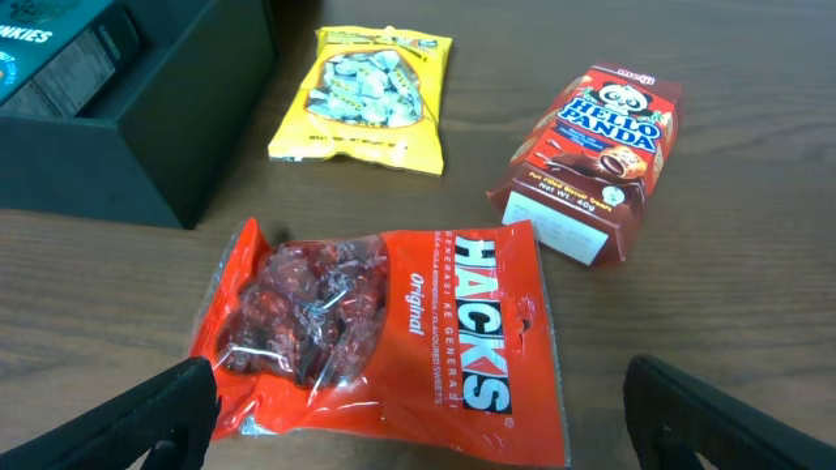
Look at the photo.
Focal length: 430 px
the Hello Panda pack located at column 591, row 157 left-right relation to gripper:
Right
the Hello Panda pack located at column 591, row 157 depth along approach from fingertips:
6.3 in
the Hello Panda pack located at column 591, row 157 up/down from approach axis (gripper frame):
Up 0.5 in
